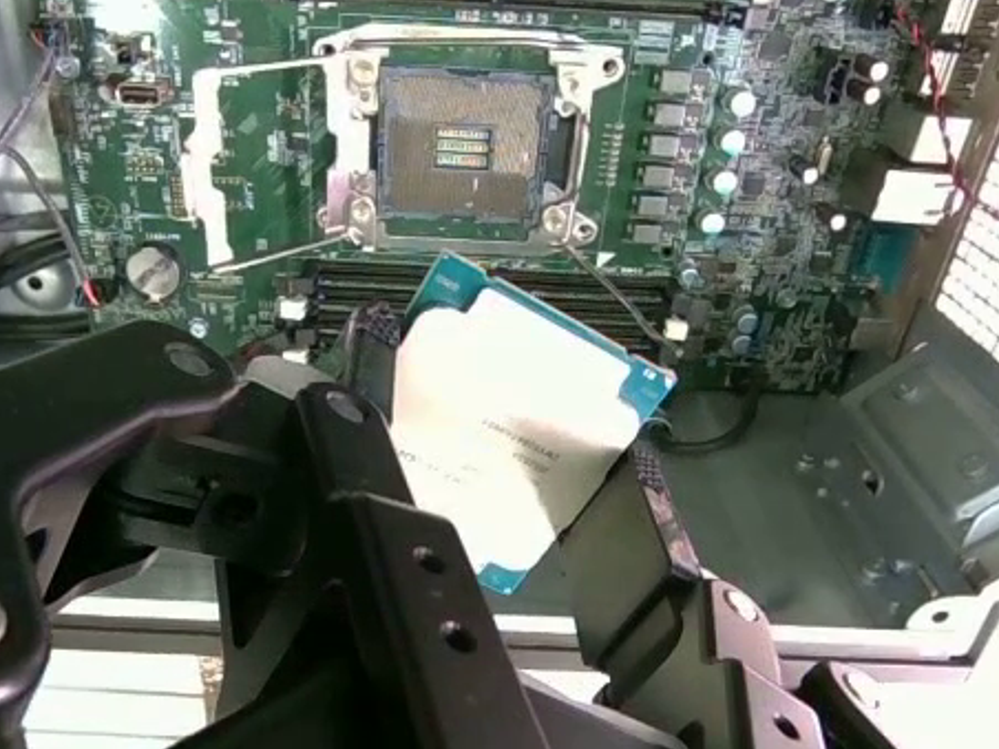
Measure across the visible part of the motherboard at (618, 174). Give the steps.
Actual size ≈ 29.8 cm
Endpoints: (67, 174), (947, 174)
Size in the image = 947 − 67 = 880 px
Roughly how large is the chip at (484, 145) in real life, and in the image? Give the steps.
Actual size ≈ 5.7 cm
Endpoints: (378, 141), (543, 148)
Size in the image = √((543 − 378)² + (148 − 141)²) = 165 px
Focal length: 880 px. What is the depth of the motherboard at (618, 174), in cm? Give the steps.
Distance from the camera = focal length × actual size ÷ size in the image = 880 × 29.8 ÷ 880 = 29.8 cm
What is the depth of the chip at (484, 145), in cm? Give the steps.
Distance from the camera = focal length × actual size ÷ size in the image = 880 × 5.7 ÷ 165 = 30.4 cm
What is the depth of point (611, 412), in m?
0.150
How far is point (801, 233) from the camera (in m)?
0.320
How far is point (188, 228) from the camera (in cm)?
32.3
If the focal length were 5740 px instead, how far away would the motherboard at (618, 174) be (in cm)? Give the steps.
Distance from the camera = focal length × actual size ÷ size in the image = 5740 × 29.8 ÷ 880 = 194.4 cm
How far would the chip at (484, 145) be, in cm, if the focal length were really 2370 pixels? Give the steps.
Distance from the camera = focal length × actual size ÷ size in the image = 2370 × 5.7 ÷ 165 = 81.9 cm
